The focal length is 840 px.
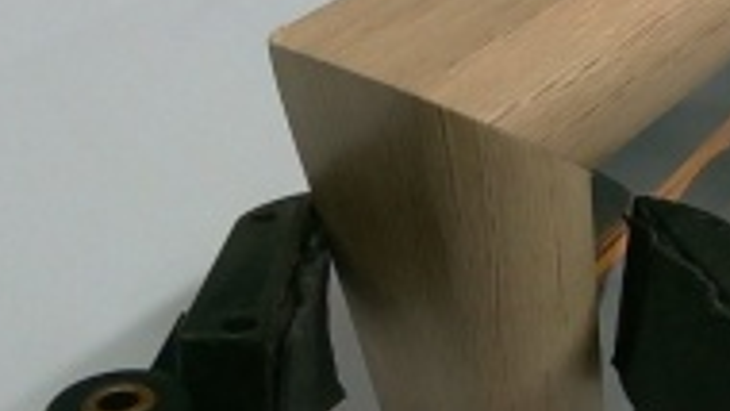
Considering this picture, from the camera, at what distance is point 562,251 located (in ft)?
0.234

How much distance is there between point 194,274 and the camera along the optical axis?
0.657 ft

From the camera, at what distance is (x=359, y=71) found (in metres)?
0.069

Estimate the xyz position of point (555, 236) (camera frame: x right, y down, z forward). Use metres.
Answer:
(0.016, 0.003, 0.069)

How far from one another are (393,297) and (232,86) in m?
0.165

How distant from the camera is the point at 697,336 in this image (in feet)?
0.243

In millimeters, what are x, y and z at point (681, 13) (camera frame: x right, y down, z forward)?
(28, -17, 72)

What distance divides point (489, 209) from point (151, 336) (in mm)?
139

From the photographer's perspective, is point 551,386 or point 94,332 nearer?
point 551,386

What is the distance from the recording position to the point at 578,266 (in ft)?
0.241

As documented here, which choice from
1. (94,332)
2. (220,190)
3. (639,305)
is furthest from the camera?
(220,190)

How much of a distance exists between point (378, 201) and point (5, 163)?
0.171 m

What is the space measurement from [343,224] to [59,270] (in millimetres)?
134

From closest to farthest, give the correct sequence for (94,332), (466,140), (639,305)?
(466,140)
(639,305)
(94,332)

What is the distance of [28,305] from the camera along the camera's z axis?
7.65 inches

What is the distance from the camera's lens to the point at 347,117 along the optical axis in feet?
0.243

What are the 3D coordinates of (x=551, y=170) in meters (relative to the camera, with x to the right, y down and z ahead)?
(0.015, -0.003, 0.066)

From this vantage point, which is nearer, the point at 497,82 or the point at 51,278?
the point at 497,82

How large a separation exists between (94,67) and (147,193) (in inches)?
2.00

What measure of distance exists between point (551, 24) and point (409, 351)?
38 mm

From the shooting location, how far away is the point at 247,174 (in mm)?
220

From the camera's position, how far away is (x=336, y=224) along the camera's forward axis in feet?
0.290
